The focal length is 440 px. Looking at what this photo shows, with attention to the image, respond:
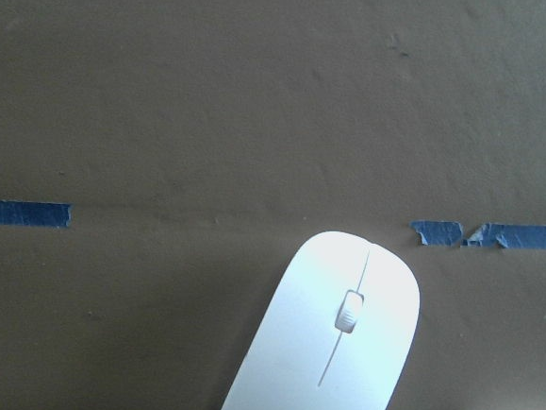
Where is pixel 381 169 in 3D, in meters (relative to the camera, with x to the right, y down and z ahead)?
(0.045, -0.015, 0.184)

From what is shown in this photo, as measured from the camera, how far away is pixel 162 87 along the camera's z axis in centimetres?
17.9

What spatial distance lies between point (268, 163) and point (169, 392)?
10.7 cm

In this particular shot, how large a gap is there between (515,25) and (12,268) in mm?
231

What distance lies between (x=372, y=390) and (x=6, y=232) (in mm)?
161

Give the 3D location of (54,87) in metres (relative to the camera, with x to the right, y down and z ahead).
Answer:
(-0.089, -0.048, 0.177)

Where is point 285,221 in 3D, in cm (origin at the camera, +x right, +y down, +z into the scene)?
(0.5, 0.7, 18.4)

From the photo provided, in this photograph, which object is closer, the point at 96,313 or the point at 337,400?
the point at 337,400

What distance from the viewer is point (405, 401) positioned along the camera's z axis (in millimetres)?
191

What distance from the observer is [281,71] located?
179mm

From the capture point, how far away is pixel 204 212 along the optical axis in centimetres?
18.3

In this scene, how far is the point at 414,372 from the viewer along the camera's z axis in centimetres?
19.1

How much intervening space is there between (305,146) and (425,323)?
92 millimetres

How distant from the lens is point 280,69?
17.9cm

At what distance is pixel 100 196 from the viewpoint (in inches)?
7.13

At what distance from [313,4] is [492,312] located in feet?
0.489

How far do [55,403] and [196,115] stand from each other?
0.454ft

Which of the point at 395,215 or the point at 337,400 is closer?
the point at 337,400

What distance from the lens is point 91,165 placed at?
0.591ft

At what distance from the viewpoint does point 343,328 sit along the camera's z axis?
0.166m
